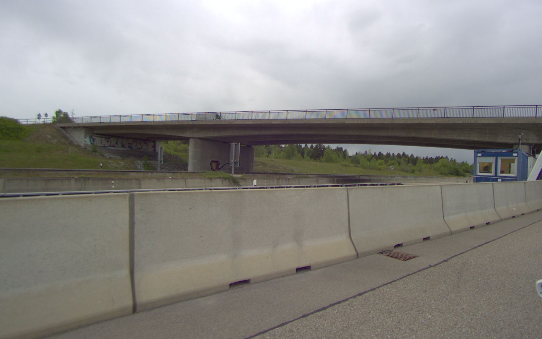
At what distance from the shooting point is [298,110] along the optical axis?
36.5m

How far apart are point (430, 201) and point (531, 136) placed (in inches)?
1260

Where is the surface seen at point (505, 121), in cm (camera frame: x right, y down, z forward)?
(2287, -453, 2838)

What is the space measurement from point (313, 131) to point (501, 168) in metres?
19.9

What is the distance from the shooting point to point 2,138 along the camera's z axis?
45.5 m

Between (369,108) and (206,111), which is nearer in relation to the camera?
(369,108)

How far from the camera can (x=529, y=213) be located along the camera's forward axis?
1049 cm

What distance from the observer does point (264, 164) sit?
70673 mm

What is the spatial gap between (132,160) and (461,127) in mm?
45873

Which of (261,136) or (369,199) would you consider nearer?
(369,199)

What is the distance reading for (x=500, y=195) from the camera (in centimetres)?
968

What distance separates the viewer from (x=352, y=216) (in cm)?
515

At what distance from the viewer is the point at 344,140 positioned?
46078 millimetres

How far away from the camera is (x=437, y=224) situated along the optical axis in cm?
682

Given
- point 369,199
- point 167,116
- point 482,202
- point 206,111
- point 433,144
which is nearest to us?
point 369,199

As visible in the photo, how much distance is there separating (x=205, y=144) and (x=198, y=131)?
2310 millimetres

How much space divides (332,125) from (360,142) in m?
11.1

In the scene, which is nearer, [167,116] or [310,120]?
[310,120]

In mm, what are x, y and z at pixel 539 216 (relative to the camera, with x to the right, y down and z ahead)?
(9094, 1521, 9846)

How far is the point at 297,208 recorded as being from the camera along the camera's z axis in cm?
445

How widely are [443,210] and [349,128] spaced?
29.9m

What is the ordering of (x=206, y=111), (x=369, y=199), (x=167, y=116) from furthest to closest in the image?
1. (x=206, y=111)
2. (x=167, y=116)
3. (x=369, y=199)

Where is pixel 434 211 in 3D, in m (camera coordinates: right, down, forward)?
(3.90, 0.96, 6.91)
